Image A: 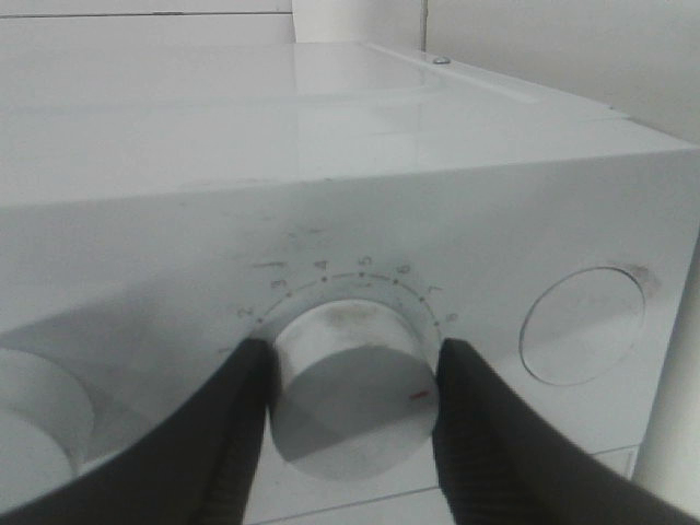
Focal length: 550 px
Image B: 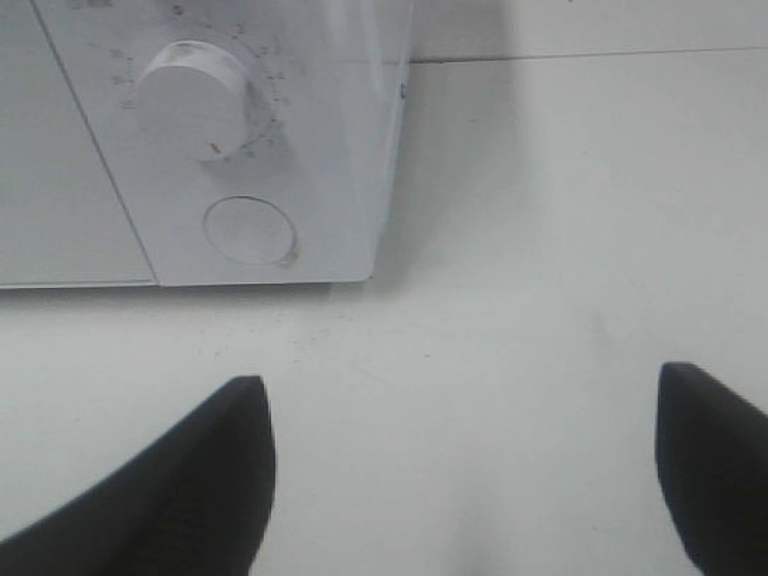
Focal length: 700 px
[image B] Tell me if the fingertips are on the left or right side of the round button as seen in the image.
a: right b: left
a: right
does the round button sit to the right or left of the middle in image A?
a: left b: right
b: right
